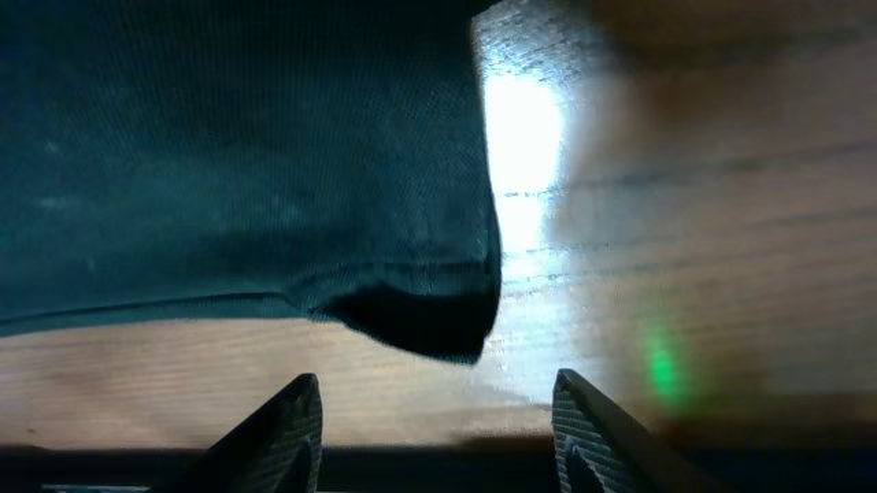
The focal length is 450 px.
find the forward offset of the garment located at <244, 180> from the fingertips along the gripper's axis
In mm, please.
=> 23 millimetres from the fingertips.
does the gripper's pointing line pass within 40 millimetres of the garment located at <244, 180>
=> no
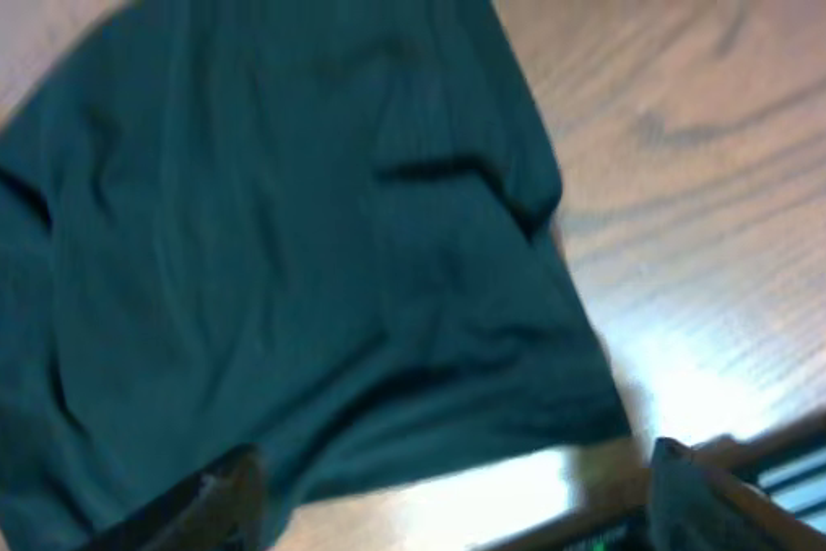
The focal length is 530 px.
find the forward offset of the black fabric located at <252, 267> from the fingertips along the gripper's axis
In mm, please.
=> 265 millimetres from the fingertips.
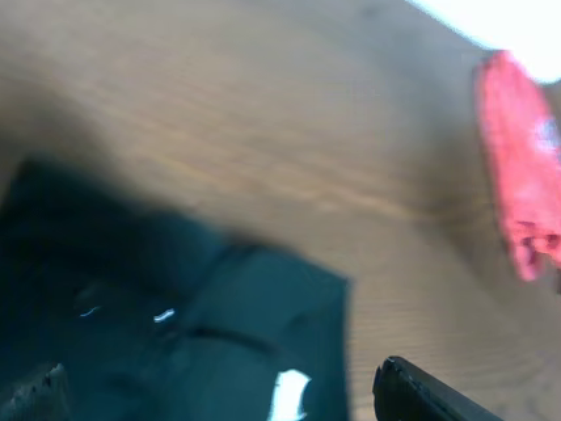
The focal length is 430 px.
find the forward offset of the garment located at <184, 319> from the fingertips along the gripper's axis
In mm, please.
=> 128 millimetres from the fingertips.
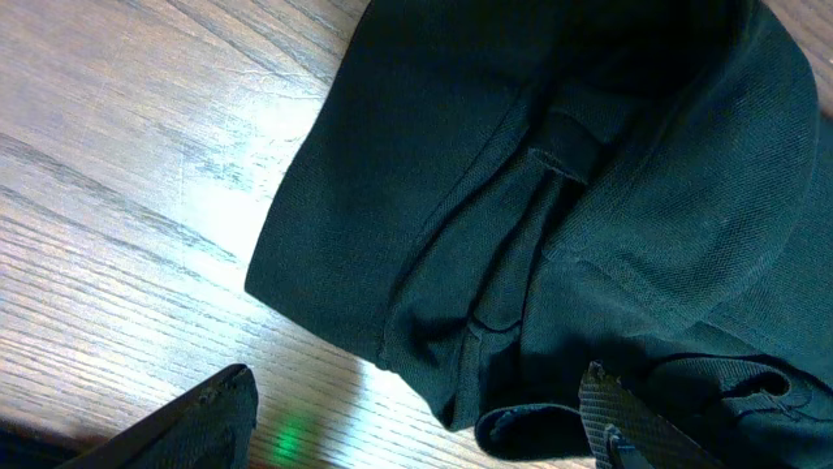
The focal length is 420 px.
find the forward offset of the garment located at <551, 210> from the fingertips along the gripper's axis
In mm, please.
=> 67 millimetres from the fingertips.
